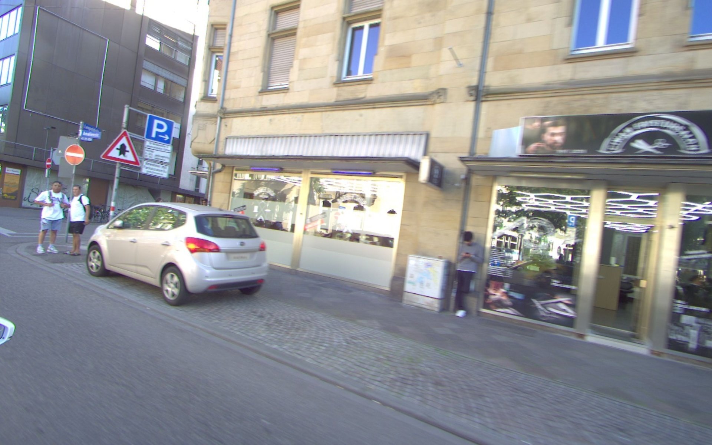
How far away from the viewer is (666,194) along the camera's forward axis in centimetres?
647

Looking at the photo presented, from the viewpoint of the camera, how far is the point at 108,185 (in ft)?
90.9

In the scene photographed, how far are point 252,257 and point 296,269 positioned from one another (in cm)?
367

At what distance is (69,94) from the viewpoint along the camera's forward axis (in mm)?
24935

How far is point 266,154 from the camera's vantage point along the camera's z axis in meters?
10.8

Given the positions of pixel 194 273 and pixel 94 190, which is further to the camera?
pixel 94 190

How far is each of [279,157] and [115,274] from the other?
172 inches

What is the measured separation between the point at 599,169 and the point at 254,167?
28.6 ft

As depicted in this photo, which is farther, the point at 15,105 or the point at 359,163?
the point at 15,105

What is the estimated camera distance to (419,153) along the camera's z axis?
833 centimetres

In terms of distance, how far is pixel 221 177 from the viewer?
11929 millimetres

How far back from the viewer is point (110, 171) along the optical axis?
2755 centimetres

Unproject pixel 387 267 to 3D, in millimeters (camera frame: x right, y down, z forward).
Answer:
(709, 805, 8673)

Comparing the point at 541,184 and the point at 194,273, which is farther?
the point at 541,184

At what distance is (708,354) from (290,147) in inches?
380

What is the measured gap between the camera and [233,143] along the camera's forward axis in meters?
11.6

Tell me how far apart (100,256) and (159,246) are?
2095 mm

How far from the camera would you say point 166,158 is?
9146 mm

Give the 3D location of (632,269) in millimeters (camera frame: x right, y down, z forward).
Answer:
(11403, 1472, 15213)

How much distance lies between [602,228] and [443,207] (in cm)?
295

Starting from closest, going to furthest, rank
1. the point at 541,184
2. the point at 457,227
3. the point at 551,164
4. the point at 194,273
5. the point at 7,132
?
the point at 194,273
the point at 551,164
the point at 541,184
the point at 457,227
the point at 7,132

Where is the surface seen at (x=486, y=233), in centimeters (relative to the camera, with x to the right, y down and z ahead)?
(267, 1, 756)

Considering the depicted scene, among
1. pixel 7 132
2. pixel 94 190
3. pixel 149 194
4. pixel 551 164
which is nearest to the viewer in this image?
pixel 551 164
